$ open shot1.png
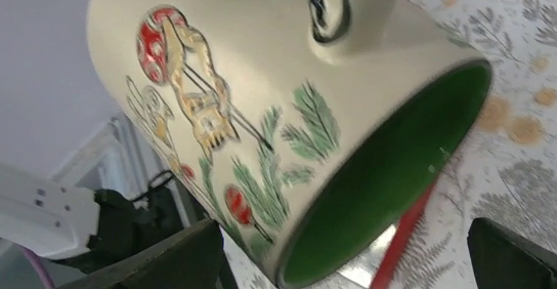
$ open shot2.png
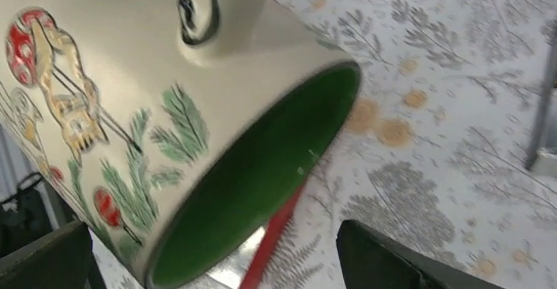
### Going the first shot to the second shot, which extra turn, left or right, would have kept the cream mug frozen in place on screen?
left

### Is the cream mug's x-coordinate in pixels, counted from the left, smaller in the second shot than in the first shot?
yes

